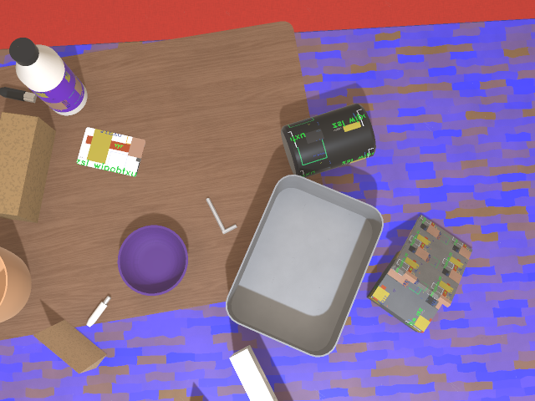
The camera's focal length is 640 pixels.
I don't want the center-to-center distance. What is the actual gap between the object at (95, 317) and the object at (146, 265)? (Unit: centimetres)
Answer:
3.6 centimetres
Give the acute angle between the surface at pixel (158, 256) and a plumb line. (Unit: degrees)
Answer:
90°
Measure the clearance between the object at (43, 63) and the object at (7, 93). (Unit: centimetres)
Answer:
1.4 centimetres
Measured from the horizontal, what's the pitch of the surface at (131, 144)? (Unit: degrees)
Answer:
0°
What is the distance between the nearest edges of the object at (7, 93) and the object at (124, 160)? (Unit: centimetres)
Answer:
8.1 centimetres
